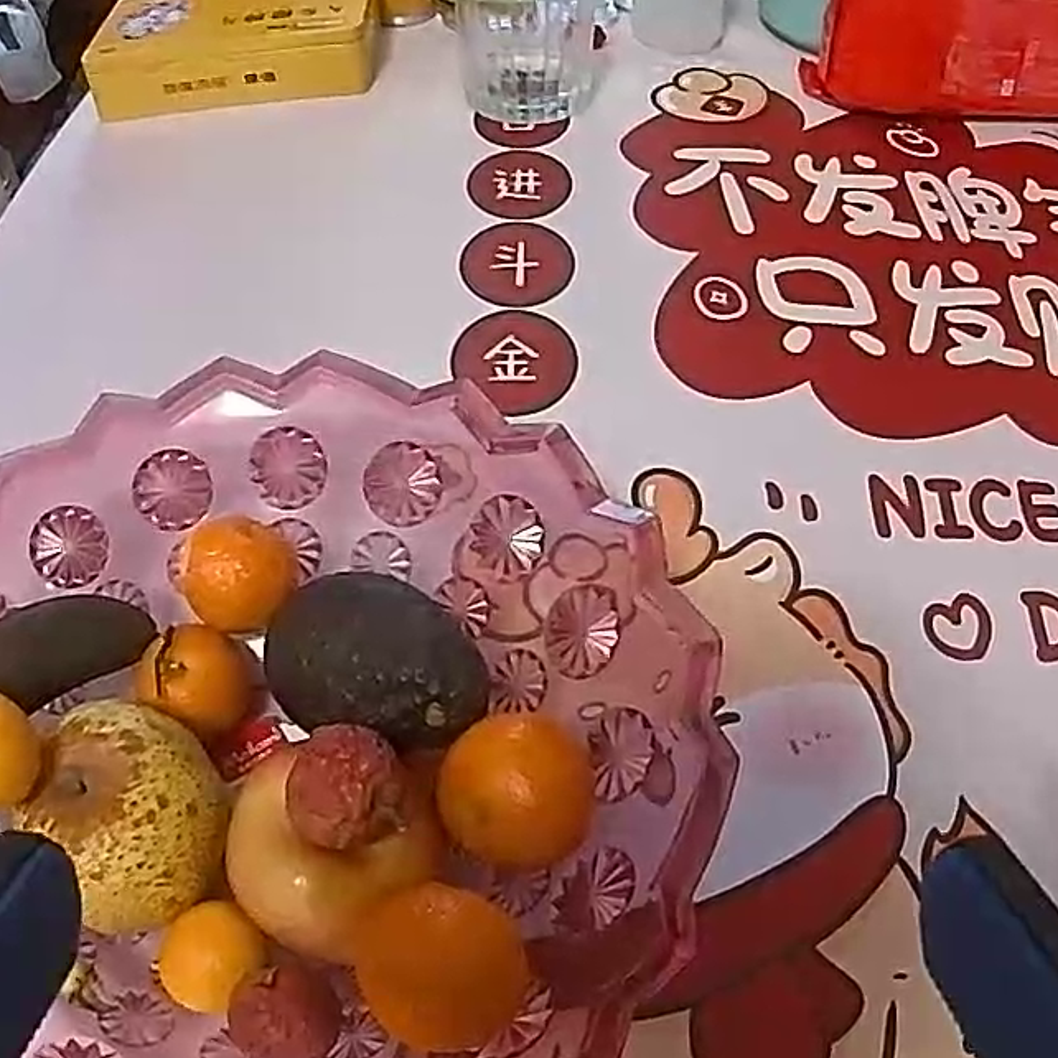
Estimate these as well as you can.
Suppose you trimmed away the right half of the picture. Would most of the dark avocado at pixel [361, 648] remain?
yes
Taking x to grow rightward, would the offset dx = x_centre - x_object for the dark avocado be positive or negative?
positive
